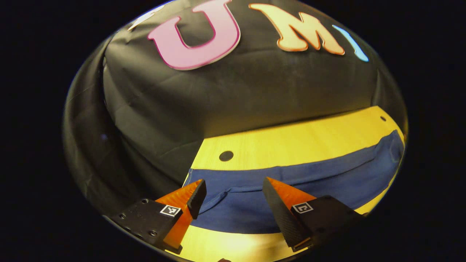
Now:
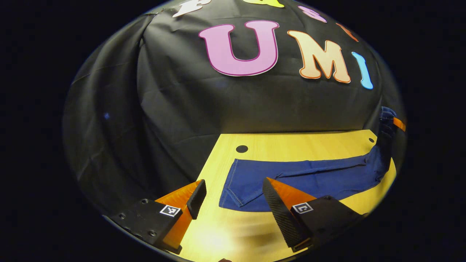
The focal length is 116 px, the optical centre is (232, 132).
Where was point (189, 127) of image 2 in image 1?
[171, 137]
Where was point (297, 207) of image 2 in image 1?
on the gripper
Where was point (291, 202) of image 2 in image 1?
on the gripper
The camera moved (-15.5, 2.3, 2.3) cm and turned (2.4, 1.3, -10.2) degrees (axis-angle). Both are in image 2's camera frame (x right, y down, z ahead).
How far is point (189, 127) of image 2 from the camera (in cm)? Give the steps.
Same point in image 1: (171, 137)
Lens distortion: too large to triangulate
Depth by eye: about 62.1 cm
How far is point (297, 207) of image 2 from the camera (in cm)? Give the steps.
Same point in image 1: it moves with the camera, so can't triangulate
Depth by eye: about 6.3 cm
